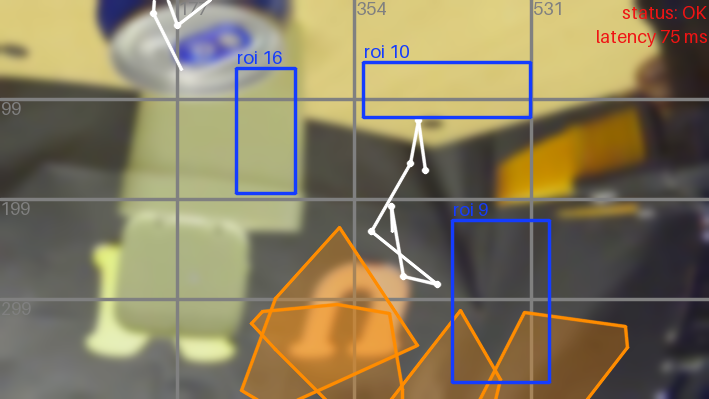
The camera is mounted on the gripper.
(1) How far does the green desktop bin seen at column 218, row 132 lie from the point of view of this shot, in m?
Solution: 0.38 m
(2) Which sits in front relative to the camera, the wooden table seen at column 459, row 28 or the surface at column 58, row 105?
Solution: the wooden table seen at column 459, row 28
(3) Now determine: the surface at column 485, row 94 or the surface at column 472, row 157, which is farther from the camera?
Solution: the surface at column 472, row 157
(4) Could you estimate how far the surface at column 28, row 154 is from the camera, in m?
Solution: 0.57 m
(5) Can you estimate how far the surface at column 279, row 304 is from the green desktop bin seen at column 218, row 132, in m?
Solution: 0.65 m
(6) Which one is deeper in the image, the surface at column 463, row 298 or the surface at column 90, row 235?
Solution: the surface at column 463, row 298
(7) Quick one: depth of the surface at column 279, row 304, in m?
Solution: 0.91 m
